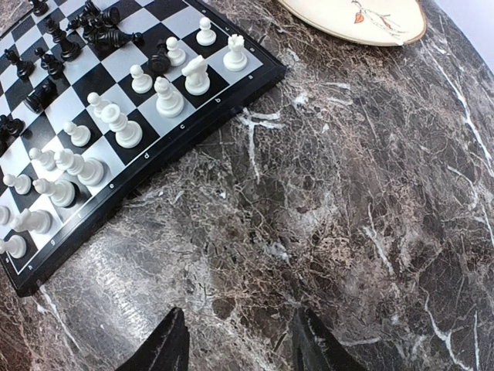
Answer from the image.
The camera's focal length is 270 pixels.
The black pawn seen at (71, 49) - right of the hand or not?
No.
Determine the lateral and vertical displacement of the end effector required to align it with the white pawn seen at (79, 134) in the end effector's frame. Use cm.
Left by 11.5 cm, up by 5.0 cm.
Is the board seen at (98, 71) sitting left or right of the fingertips?
Left.
